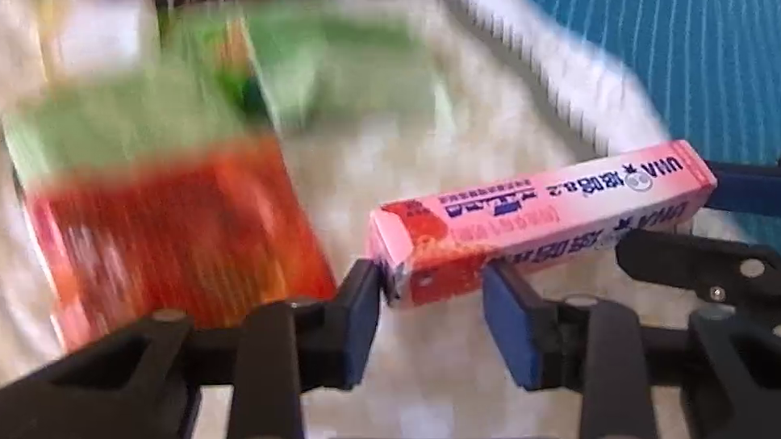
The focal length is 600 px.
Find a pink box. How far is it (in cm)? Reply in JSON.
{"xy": [433, 247], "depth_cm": 14.7}
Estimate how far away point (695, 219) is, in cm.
23.8
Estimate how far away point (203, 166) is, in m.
0.187
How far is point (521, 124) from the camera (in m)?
0.264
